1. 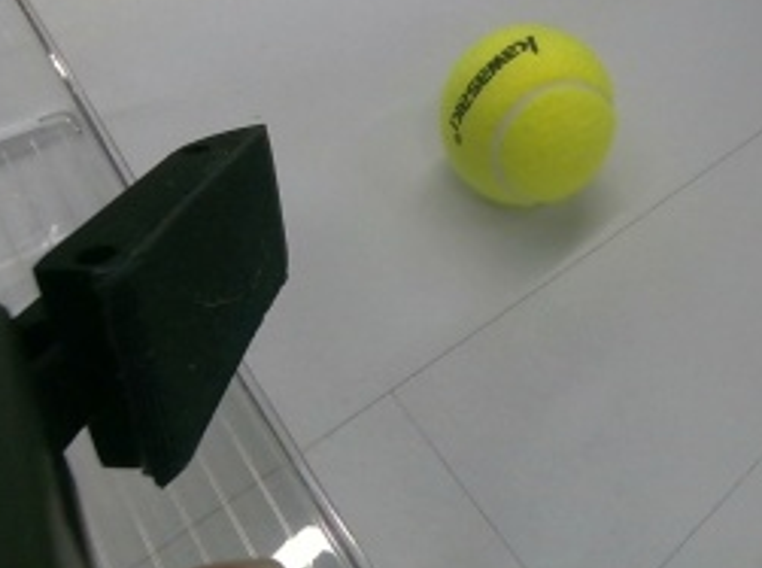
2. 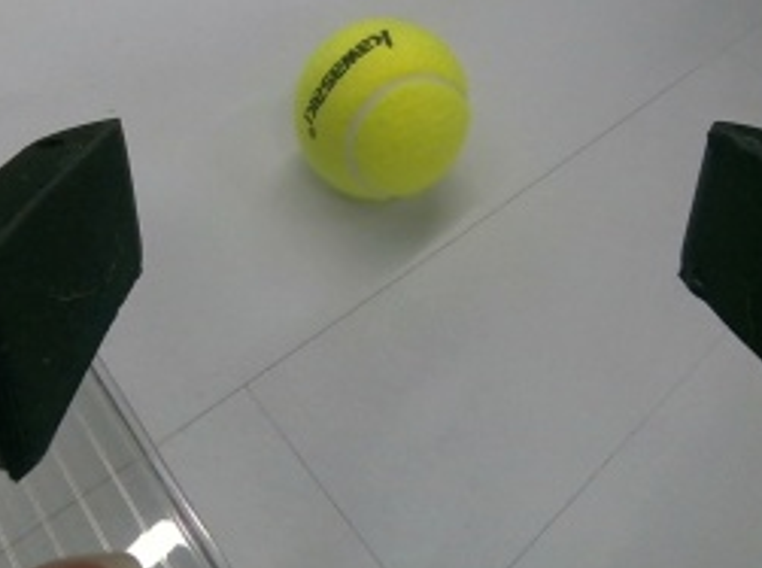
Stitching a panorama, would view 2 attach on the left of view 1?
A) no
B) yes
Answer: A) no
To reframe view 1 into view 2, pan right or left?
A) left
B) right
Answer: B) right
